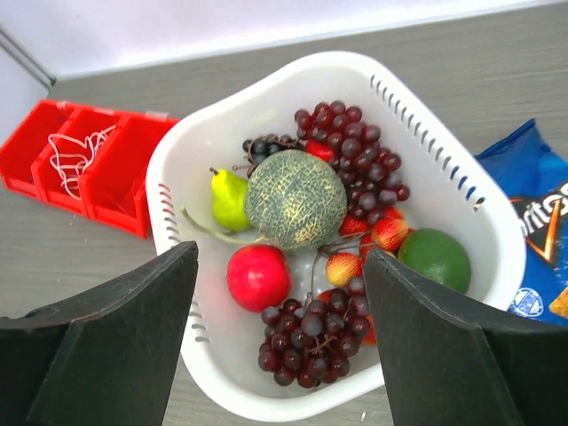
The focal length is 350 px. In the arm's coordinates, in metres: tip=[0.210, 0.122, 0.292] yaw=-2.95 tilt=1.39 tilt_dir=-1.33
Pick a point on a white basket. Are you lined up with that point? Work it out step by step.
White basket: at (456, 200)
Where the gripper would land if lowered straight down: (345, 336)
Error right in the picture ≈ 0.110 m
Error up in the picture ≈ 0.097 m
Picture right, in the arm's axes = (cos(yaw), sin(yaw)) = (cos(-2.95), sin(-2.95)) = (-0.982, -0.190)
Picture up, in the arm's axes = (-sin(yaw), cos(yaw)) = (0.190, -0.982)
Move = error right · picture right + error up · picture up = 0.110 · (-0.982, -0.190) + 0.097 · (0.190, -0.982) = (-0.090, -0.116) m
Goal = tip + move = (0.210, 0.122) + (-0.090, -0.116) = (0.120, 0.006) m
Distance to move = √((-0.090)² + (-0.116)²) = 0.147 m
Lined up (within 0.02 m)? 0.147 ≥ 0.02, so no
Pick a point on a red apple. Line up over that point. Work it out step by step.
Red apple: at (259, 280)
Where the gripper would land if lowered straight down: (345, 336)
Error right in the picture ≈ -0.085 m
Error up in the picture ≈ 0.061 m
Picture right, in the arm's axes = (cos(yaw), sin(yaw)) = (cos(-2.95), sin(-2.95)) = (-0.982, -0.190)
Picture up, in the arm's axes = (-sin(yaw), cos(yaw)) = (0.190, -0.982)
Move = error right · picture right + error up · picture up = -0.085 · (-0.982, -0.190) + 0.061 · (0.190, -0.982) = (0.095, -0.044) m
Goal = tip + move = (0.210, 0.122) + (0.095, -0.044) = (0.305, 0.078) m
Distance to move = √(0.095² + (-0.044)²) = 0.105 m
Lined up before the move (within 0.02 m)? 0.105 ≥ 0.02, so no
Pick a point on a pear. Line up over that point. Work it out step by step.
Pear: at (227, 186)
Where the gripper would land if lowered straight down: (345, 336)
Error right in the picture ≈ -0.127 m
Error up in the picture ≈ 0.179 m
Picture right, in the arm's axes = (cos(yaw), sin(yaw)) = (cos(-2.95), sin(-2.95)) = (-0.982, -0.190)
Picture up, in the arm's axes = (-sin(yaw), cos(yaw)) = (0.190, -0.982)
Move = error right · picture right + error up · picture up = -0.127 · (-0.982, -0.190) + 0.179 · (0.190, -0.982) = (0.159, -0.152) m
Goal = tip + move = (0.210, 0.122) + (0.159, -0.152) = (0.369, -0.030) m
Distance to move = √(0.159² + (-0.152)²) = 0.220 m
Lined up before the move (within 0.02 m)? 0.220 ≥ 0.02, so no
